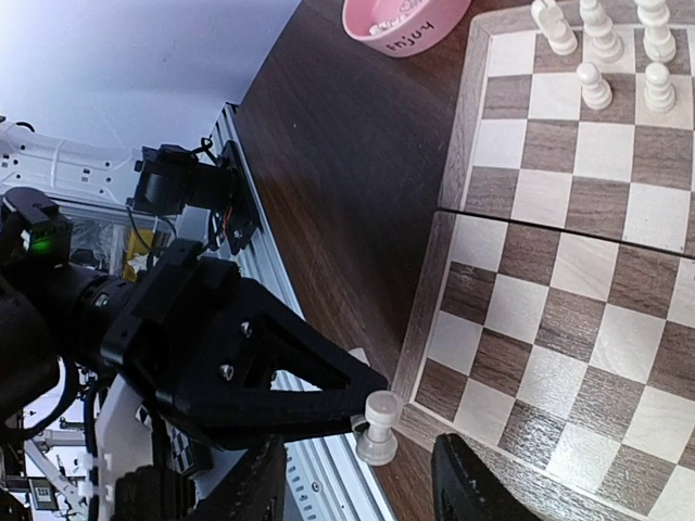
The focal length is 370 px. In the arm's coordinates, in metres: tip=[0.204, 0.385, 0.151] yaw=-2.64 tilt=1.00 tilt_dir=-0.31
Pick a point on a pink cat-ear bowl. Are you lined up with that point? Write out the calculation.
Pink cat-ear bowl: at (432, 18)
Going straight down, the gripper lands at: (521, 397)
Gap right in the image ≈ -0.020 m
Gap up in the image ≈ 0.265 m
Image right, in the arm's axes = (cos(yaw), sin(yaw)) = (cos(-2.64), sin(-2.64)) = (-0.877, -0.481)
Image up, in the arm's axes = (-sin(yaw), cos(yaw)) = (0.481, -0.877)
Move = gap right · image right + gap up · image up = -0.020 · (-0.877, -0.481) + 0.265 · (0.481, -0.877) = (0.145, -0.223) m
Goal = tip + move = (0.204, 0.385) + (0.145, -0.223) = (0.349, 0.162) m
Length of the move = √(0.145² + (-0.223)²) = 0.266 m
Lined up (within 0.02 m)? 0.266 ≥ 0.02, so no
